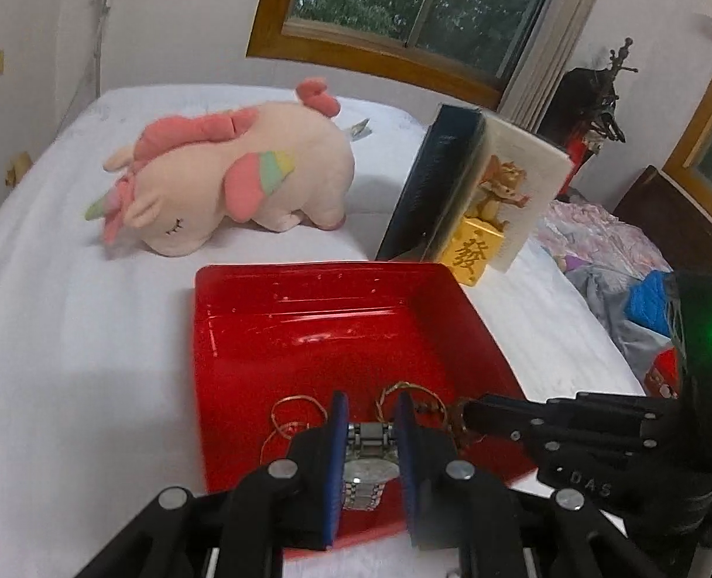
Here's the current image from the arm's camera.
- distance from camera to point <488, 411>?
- 187 mm
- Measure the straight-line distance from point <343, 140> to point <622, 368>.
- 531 mm
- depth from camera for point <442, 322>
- 372 mm
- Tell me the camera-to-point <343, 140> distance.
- 418 mm
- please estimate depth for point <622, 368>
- 443 mm
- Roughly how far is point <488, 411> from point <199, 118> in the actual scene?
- 353 mm
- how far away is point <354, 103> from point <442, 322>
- 911 mm
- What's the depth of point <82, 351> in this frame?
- 262 mm
